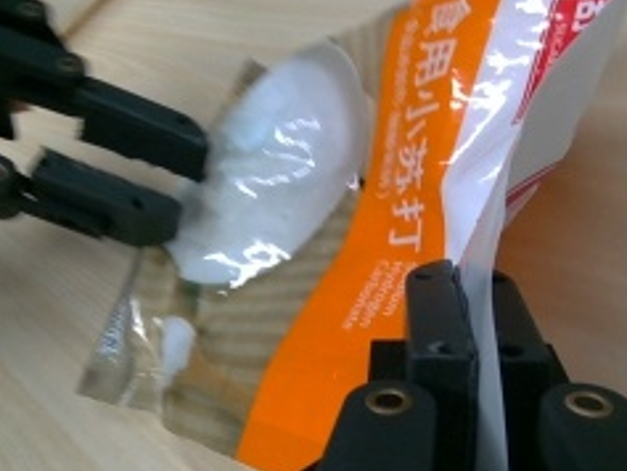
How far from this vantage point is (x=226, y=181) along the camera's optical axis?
0.669ft

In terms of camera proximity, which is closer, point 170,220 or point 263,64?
point 170,220

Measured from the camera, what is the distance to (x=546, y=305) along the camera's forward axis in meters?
0.142

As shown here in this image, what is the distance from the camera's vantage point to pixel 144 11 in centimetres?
39.2

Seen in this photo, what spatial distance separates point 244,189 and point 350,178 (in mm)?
42

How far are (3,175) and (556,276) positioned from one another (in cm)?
15.1

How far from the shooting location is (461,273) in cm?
9.5

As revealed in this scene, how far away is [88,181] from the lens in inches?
6.97

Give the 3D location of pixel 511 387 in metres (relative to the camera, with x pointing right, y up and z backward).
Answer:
(0.026, -0.020, -0.072)

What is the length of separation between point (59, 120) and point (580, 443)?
0.359 meters

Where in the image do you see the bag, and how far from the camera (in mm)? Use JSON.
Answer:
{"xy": [406, 213], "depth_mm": 131}

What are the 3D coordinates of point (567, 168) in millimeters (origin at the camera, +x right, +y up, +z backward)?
(75, 20, -162)

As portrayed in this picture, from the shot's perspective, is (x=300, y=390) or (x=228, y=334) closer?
(x=300, y=390)

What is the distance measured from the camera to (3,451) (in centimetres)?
22.0

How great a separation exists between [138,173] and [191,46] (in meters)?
0.089

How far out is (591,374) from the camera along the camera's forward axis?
127mm

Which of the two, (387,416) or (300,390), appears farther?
(300,390)

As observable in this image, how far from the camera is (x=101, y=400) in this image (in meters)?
0.207
